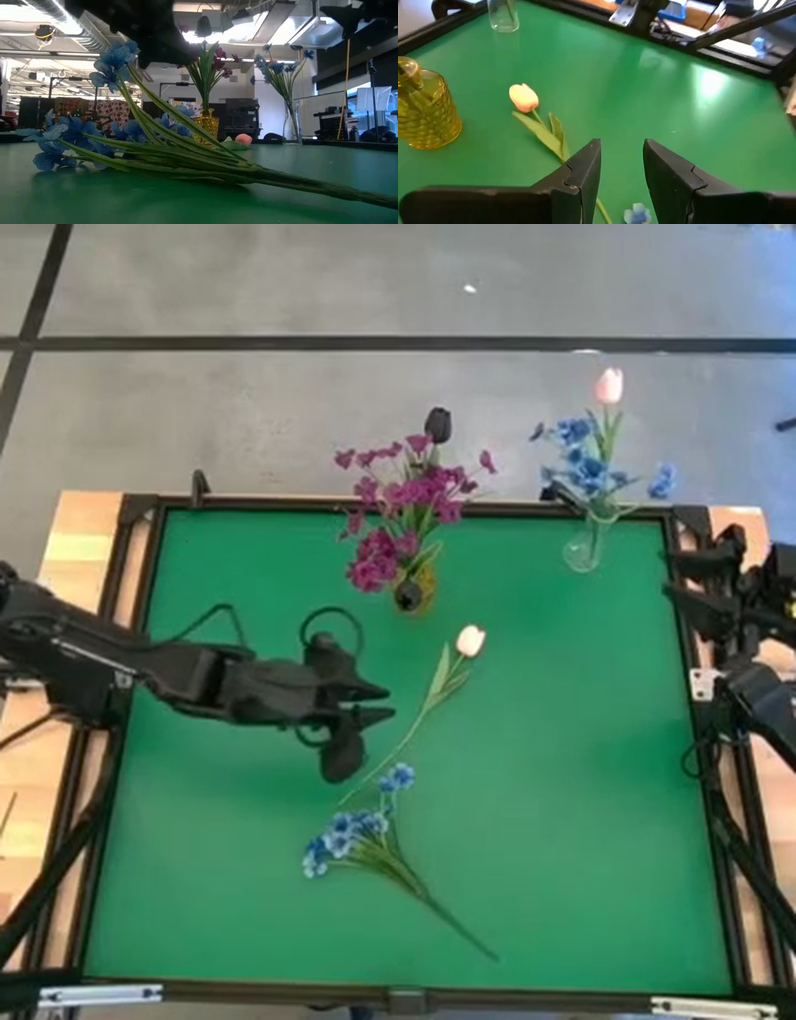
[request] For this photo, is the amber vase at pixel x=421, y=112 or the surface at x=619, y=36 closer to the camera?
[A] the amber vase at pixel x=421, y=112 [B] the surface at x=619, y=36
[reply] [A]
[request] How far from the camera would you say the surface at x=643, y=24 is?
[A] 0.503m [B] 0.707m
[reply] [A]
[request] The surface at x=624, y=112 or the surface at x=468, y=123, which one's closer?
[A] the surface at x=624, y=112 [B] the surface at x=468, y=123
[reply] [B]
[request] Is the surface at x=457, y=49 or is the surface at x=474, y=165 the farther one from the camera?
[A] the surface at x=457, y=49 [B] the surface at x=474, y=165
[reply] [A]
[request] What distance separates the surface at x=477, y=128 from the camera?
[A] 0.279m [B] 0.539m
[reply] [A]
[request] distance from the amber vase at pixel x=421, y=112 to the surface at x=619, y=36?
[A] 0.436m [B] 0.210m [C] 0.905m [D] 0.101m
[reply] [A]
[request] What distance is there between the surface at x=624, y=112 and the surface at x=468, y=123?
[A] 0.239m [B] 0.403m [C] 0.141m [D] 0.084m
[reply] [A]
